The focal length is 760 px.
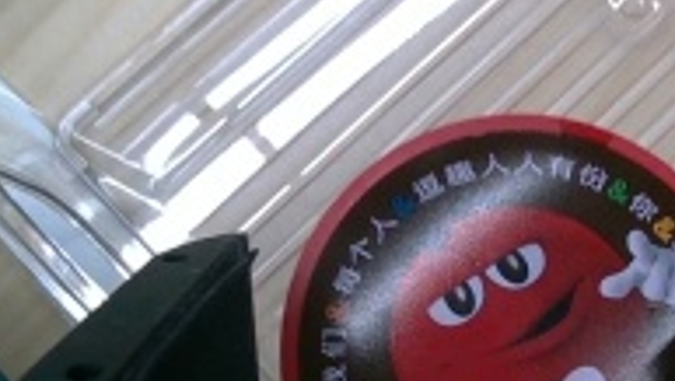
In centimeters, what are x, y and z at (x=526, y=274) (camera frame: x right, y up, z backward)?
(2.1, -0.9, -8.4)

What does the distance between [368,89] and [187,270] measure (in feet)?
0.361

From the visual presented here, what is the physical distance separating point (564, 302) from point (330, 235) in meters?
0.028

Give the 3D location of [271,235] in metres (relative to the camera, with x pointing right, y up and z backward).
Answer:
(-0.015, -0.011, -0.189)

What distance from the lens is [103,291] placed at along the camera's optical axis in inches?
7.47

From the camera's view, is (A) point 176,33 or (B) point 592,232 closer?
(B) point 592,232

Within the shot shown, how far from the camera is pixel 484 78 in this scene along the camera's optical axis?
0.191 metres

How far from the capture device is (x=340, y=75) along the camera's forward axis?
0.196 metres

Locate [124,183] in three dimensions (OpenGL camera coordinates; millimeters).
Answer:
(-50, 1, -197)

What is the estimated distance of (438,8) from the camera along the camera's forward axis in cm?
19.7

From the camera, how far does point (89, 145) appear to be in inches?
7.89

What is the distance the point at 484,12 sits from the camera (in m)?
0.195

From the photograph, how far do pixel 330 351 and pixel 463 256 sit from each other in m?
0.019

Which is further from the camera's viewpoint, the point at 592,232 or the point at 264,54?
the point at 264,54

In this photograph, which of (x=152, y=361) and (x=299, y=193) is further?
(x=299, y=193)

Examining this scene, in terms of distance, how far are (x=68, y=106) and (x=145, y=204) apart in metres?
0.032

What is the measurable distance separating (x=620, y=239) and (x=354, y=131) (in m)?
0.114

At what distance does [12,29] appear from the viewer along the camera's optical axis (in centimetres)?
21.1

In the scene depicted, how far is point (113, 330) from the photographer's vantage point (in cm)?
8.0

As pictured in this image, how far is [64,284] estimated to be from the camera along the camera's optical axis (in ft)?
0.630
